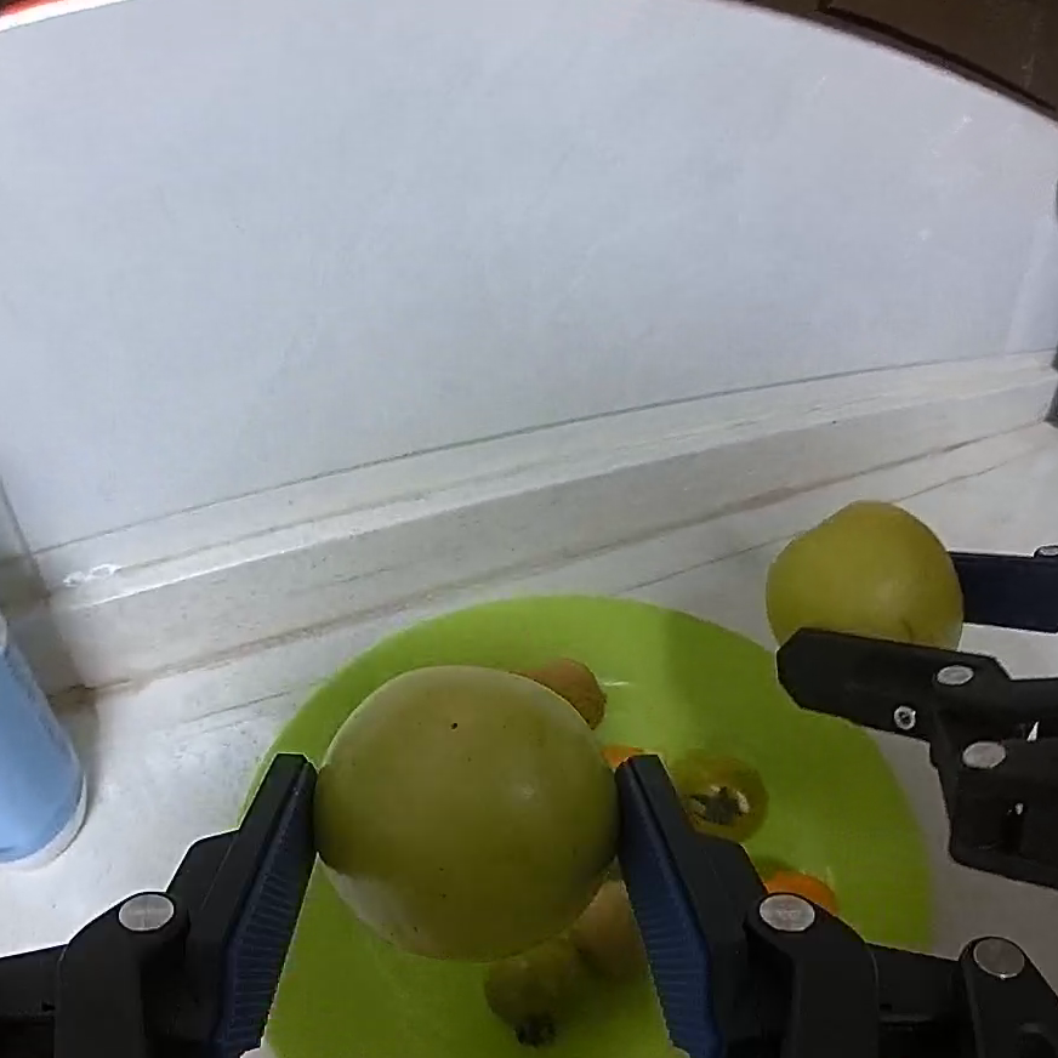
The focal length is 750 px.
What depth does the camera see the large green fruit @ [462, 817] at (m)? 0.094
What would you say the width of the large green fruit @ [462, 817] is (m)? 0.043
